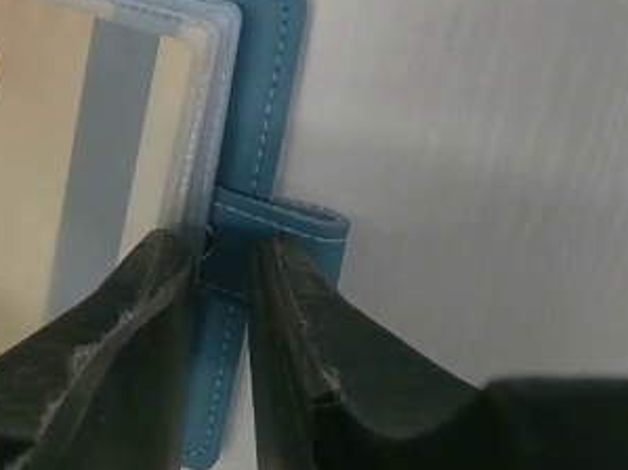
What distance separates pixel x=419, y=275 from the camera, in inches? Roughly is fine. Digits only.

6

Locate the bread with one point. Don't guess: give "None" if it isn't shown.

None

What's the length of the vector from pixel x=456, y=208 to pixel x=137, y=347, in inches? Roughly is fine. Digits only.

3

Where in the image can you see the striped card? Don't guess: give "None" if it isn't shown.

x=82, y=206

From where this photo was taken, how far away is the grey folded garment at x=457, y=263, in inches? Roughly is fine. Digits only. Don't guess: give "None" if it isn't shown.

None

